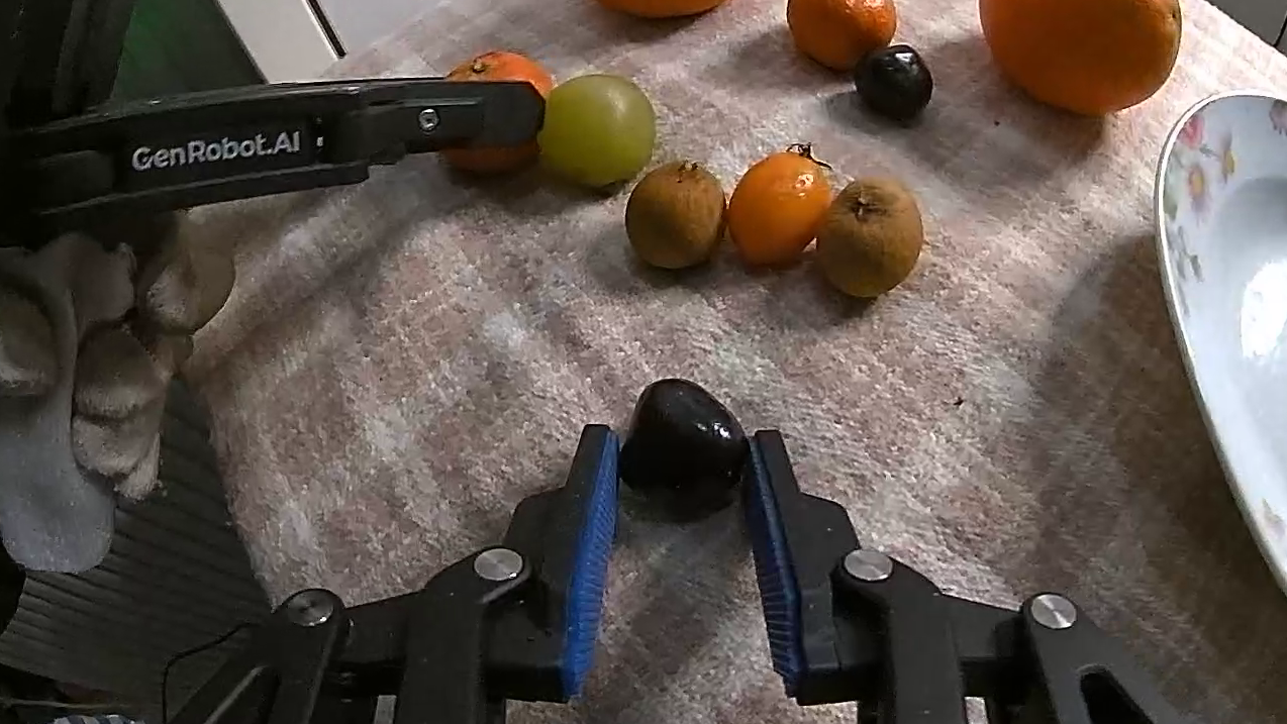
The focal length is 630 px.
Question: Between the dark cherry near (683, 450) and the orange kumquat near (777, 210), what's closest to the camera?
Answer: dark cherry

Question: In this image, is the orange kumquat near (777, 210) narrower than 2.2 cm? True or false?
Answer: False.

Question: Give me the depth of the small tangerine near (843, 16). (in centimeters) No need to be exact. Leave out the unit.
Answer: 18

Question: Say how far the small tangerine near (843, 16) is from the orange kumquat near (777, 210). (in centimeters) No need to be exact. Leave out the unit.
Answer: 8

